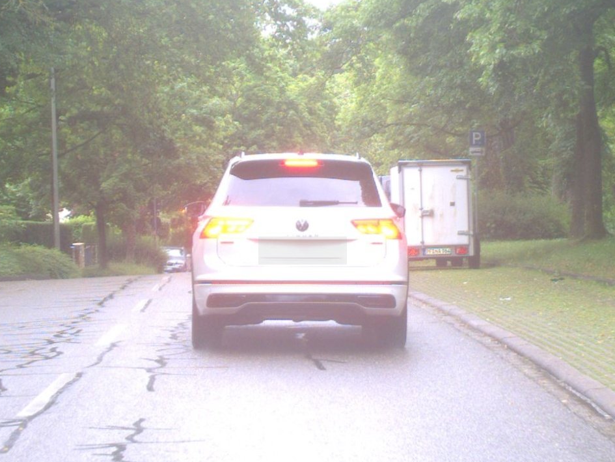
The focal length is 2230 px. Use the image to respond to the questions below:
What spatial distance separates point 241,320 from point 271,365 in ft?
3.14

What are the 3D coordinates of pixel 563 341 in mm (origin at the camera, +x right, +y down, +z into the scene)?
(2216, 949, 19250)

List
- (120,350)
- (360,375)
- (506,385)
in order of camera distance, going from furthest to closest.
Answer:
(120,350), (360,375), (506,385)

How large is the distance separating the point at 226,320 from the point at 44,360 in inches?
58.6

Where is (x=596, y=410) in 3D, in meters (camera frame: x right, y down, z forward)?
(1.82, 1.13, 14.01)

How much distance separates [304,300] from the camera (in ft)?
58.2

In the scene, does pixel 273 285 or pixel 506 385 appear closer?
pixel 506 385

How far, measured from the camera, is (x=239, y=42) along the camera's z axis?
5200 cm

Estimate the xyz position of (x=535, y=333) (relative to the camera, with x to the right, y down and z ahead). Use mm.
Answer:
(2097, 941, 20467)

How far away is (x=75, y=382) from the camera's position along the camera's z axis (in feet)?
51.4

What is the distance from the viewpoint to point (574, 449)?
11955 mm

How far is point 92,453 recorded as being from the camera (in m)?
11.8

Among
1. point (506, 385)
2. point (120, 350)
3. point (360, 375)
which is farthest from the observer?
point (120, 350)

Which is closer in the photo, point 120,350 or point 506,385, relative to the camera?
point 506,385

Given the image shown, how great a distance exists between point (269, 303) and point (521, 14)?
1096cm

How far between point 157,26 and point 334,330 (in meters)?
43.5

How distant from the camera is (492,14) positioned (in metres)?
27.8

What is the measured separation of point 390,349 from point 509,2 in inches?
405

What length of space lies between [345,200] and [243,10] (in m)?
33.7

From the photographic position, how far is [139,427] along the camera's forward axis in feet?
42.2

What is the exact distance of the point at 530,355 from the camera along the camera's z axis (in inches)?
725

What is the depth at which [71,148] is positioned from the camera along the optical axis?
77110mm
